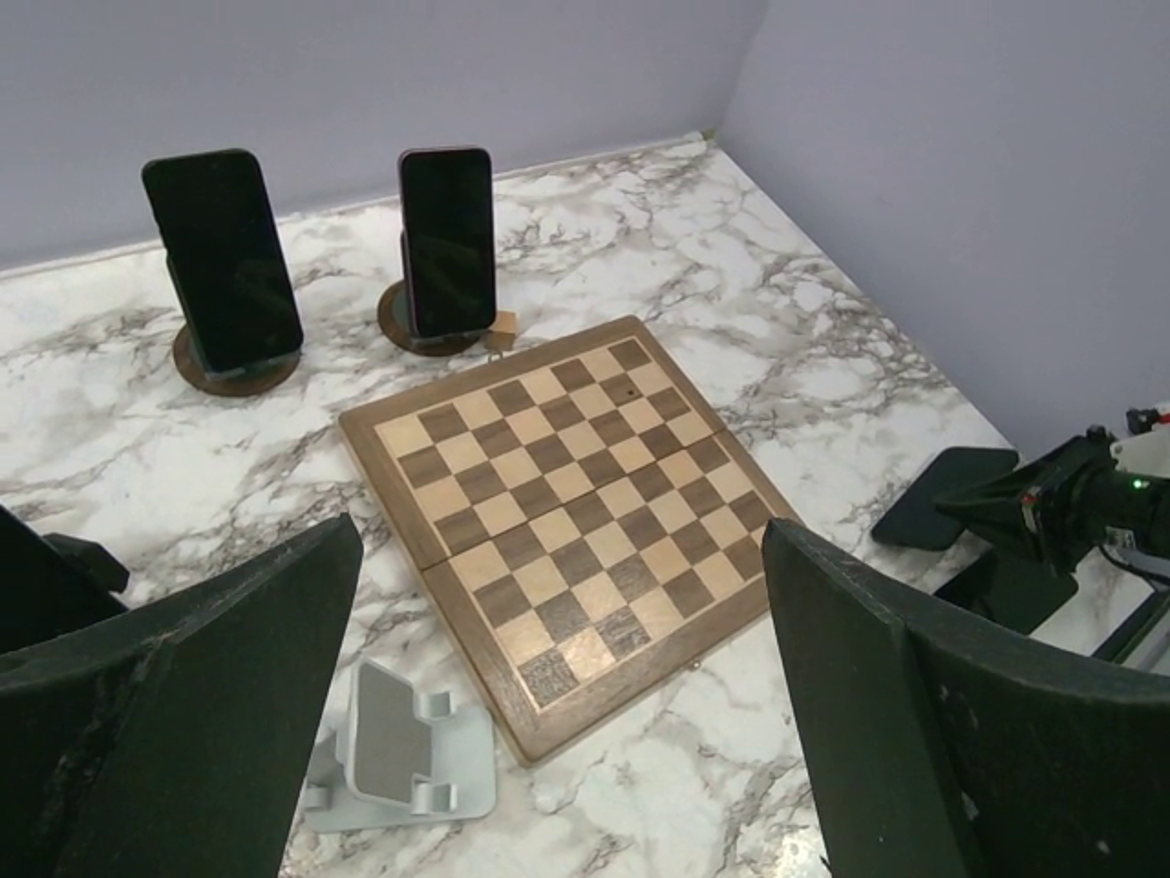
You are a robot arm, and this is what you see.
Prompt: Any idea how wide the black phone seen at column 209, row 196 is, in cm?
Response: 7.1 centimeters

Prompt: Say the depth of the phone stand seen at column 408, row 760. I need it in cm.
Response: 37.8 centimeters

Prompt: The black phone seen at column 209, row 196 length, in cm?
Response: 15.1 centimeters

